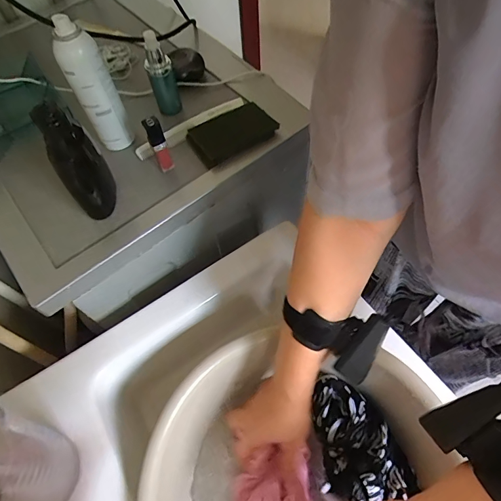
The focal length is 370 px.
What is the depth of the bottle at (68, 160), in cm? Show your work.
Edges: (37, 104), (111, 215)
True span ≈ 15.0 cm
Apparent span = √((111 − 37)² + (215 − 104)²) = 133 px
Distance from the camera = focal length × true span / apparent span = 370 × 15.0 / 133 = 41.7 cm
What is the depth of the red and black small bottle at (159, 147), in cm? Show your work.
Edges: (148, 117), (168, 171)
True span ≈ 7.1 cm
Apparent span = √((168 − 148)² + (171 − 117)²) = 58 px
Distance from the camera = focal length × true span / apparent span = 370 × 7.1 / 58 = 45.3 cm
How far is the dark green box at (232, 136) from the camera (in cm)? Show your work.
Edges: (195, 153), (270, 116)
True span ≈ 11.5 cm
Apparent span = √((270 − 195)² + (153 − 116)²) = 84 px
Distance from the camera = focal length × true span / apparent span = 370 × 11.5 / 84 = 50.7 cm
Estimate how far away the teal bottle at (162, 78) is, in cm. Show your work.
Edges: (148, 29), (171, 115)
True span ≈ 12.2 cm
Apparent span = √((171 − 148)² + (115 − 29)²) = 89 px
Distance from the camera = focal length × true span / apparent span = 370 × 12.2 / 89 = 50.7 cm
